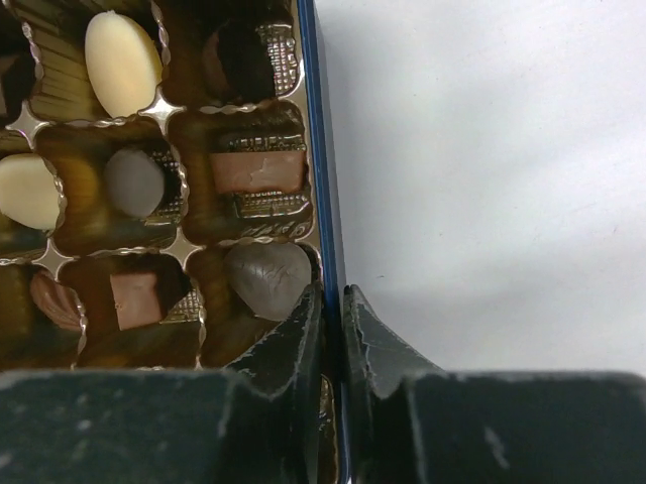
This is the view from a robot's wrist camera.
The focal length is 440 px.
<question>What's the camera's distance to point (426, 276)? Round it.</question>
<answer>It's 7 inches away.</answer>
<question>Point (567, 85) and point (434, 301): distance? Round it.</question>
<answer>I'd say 4 inches.</answer>
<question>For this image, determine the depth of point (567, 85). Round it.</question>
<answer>It's 7 inches away.</answer>
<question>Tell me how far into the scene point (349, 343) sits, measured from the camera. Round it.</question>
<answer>Close to 4 inches.</answer>
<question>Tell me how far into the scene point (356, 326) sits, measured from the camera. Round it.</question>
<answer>Around 4 inches.</answer>
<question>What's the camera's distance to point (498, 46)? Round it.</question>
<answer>I'd say 7 inches.</answer>
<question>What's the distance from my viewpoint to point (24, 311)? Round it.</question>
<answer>Point (24, 311) sits about 7 inches away.</answer>
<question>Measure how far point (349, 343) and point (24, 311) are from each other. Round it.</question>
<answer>Estimated: 6 inches.</answer>
